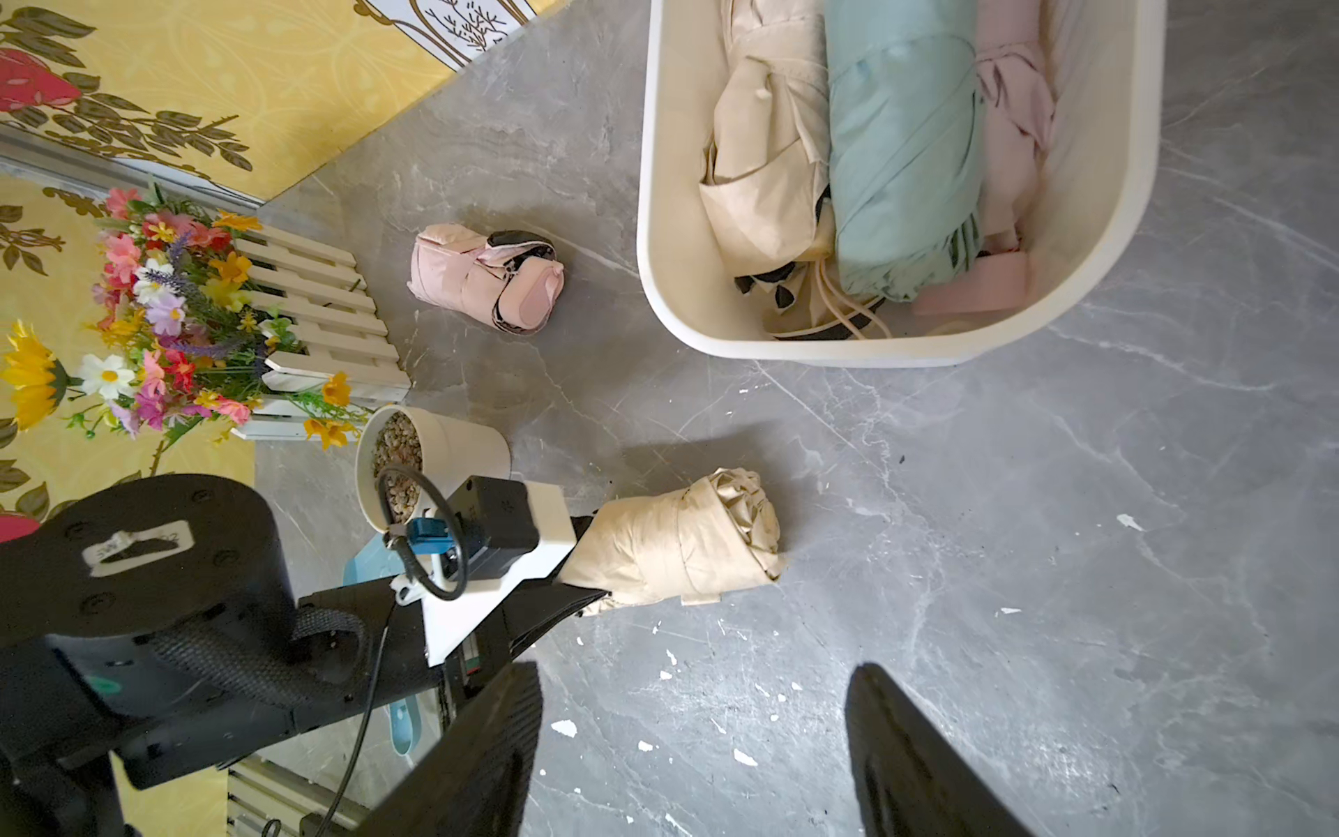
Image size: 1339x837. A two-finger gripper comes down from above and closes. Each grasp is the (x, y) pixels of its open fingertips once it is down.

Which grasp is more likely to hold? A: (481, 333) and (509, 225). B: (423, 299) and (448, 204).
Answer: A

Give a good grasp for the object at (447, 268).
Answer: [[481, 332], [508, 227]]

